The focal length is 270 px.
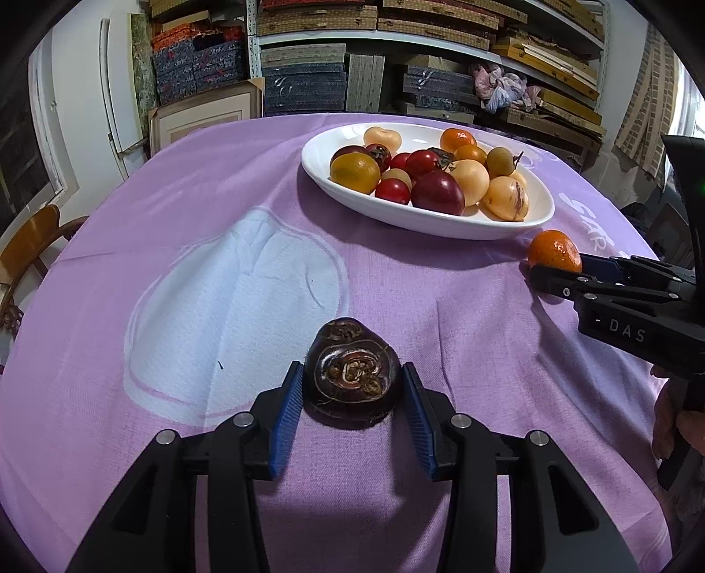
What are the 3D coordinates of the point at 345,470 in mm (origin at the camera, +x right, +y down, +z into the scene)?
(-3, 73, 100)

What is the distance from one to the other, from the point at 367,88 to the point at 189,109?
2.871 ft

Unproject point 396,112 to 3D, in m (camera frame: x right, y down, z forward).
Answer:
(0.214, -0.944, 1.109)

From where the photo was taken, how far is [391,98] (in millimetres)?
1125

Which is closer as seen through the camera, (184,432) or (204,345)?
(184,432)

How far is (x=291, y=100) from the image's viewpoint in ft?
3.357

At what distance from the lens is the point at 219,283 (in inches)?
6.05

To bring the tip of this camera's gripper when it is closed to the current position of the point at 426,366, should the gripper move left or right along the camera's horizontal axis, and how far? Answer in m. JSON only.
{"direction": "right", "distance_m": 0.037}

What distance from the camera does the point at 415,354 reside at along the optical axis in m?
0.137

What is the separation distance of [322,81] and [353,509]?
4.673 ft

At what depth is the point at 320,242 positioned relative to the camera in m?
0.194

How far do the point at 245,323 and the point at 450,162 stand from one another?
19.9cm

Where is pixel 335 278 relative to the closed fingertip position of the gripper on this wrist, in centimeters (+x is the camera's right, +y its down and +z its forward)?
(-1.1, -4.8, 4.0)

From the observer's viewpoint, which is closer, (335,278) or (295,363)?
(295,363)

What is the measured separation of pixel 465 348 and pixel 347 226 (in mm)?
127

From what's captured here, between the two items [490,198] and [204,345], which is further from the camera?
[490,198]

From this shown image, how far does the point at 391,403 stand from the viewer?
0.357 ft

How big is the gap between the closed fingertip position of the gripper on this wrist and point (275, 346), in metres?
0.044

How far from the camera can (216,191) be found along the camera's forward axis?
254 mm

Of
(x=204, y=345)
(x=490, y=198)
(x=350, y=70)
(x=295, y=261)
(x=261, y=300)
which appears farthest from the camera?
(x=350, y=70)

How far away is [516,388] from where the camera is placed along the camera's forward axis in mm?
122

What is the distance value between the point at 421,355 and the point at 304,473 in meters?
0.082

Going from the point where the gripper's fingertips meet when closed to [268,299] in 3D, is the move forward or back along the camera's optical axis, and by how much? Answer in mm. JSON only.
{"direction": "forward", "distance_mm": 28}

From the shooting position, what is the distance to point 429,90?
3.170 feet

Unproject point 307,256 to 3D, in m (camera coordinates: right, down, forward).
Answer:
(-0.032, -0.030, 0.184)

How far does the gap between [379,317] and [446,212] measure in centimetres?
9.3

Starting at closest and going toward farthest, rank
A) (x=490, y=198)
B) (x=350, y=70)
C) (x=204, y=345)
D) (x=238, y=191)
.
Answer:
(x=204, y=345) → (x=490, y=198) → (x=238, y=191) → (x=350, y=70)
